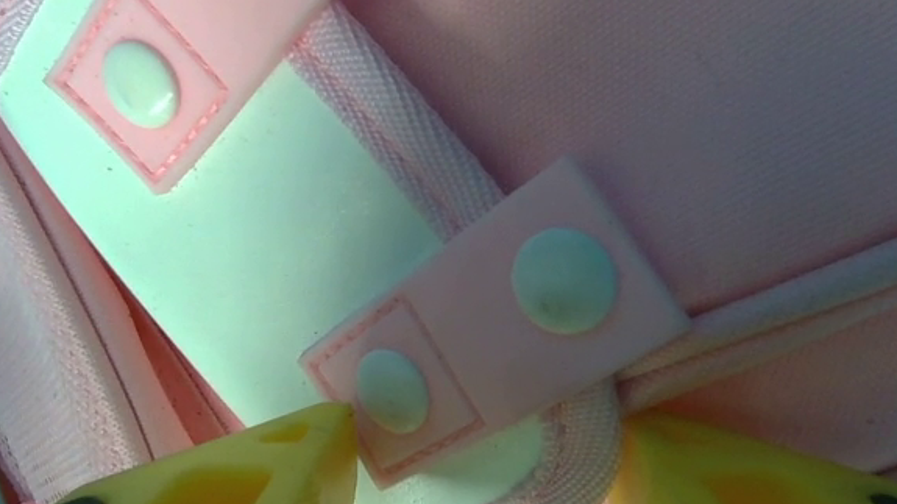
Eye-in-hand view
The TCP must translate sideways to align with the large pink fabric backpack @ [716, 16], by 0.03 m to the right.
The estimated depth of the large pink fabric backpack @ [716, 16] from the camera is 0.07 m.
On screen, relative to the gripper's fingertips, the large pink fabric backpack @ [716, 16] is higher.
